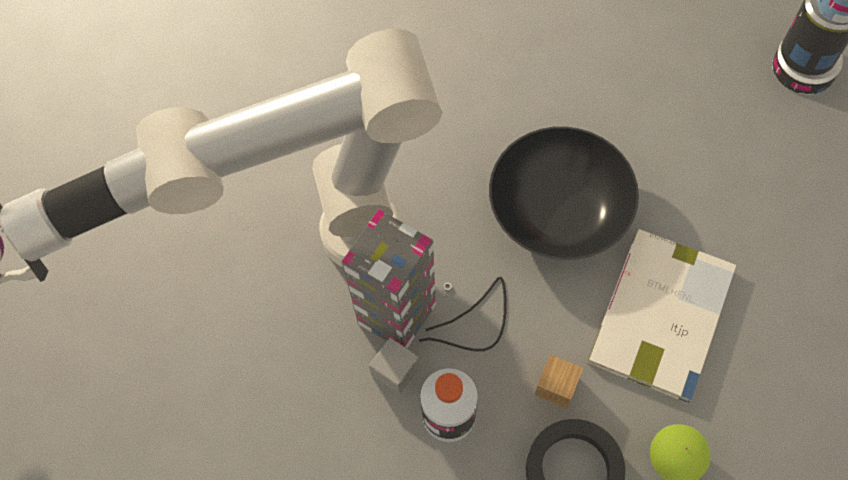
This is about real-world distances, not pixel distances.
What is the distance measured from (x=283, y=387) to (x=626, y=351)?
1.356 ft

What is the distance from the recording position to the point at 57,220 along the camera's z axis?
1022mm

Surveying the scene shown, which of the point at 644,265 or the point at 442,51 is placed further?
the point at 442,51

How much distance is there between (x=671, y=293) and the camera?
121.9 centimetres

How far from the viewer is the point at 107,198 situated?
3.339ft

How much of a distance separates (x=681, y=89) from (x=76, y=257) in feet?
2.720

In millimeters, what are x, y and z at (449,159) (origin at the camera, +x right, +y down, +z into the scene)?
(34, -106, 1319)

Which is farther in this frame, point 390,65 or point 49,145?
point 49,145

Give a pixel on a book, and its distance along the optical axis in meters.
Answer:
(662, 315), 1.208 meters

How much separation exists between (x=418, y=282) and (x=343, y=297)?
181mm

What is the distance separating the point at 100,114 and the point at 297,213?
12.46 inches

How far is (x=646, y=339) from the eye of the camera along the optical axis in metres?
1.196

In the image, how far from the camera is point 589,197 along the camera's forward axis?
4.219 ft

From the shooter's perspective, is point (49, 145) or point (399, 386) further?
point (49, 145)

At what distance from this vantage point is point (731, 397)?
1181 mm

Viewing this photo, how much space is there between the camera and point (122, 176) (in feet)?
3.321

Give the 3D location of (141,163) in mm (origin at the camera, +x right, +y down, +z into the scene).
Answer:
(-287, -78, 1012)

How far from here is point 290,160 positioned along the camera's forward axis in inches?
52.12
